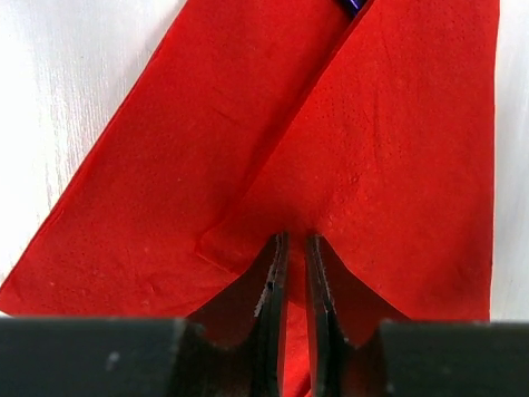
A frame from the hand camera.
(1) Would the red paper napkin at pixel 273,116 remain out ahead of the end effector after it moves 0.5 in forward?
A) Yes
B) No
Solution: A) Yes
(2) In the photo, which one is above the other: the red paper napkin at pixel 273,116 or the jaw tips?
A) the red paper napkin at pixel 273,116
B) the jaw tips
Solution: A) the red paper napkin at pixel 273,116
